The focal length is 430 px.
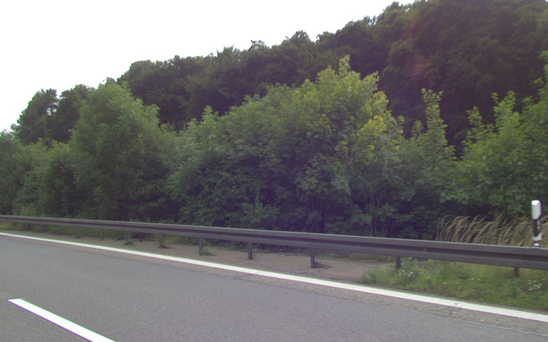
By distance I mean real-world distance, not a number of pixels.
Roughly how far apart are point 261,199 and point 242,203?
0.83 metres

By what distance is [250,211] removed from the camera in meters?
14.3

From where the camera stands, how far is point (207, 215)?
15.4m

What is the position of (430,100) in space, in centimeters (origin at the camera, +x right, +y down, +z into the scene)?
(508, -221, 1361)

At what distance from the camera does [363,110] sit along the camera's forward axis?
45.3ft

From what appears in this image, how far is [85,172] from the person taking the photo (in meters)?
18.4

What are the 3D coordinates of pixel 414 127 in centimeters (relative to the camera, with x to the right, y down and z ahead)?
(475, -144, 1419)

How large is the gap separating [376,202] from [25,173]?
2256 cm

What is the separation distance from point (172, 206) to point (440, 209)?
9915 millimetres

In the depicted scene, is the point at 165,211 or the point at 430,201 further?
the point at 165,211

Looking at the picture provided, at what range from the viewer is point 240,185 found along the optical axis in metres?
14.8

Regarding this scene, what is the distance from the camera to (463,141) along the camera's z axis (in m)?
14.0

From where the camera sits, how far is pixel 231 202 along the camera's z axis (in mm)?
15385

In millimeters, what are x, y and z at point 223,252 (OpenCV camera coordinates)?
(-1507, 2399, 12781)

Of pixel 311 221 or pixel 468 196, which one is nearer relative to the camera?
pixel 468 196

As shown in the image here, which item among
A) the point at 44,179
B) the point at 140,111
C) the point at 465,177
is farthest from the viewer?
the point at 44,179

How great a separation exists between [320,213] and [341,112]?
3762 millimetres

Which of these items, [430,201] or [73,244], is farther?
[73,244]

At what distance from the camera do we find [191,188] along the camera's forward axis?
50.8 feet

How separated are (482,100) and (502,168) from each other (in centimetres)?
4551

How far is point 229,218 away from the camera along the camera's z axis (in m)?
14.7

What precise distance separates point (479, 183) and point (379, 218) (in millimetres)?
3080

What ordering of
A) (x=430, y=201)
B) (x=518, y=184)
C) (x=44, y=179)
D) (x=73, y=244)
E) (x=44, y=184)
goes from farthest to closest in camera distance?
1. (x=44, y=179)
2. (x=44, y=184)
3. (x=73, y=244)
4. (x=430, y=201)
5. (x=518, y=184)
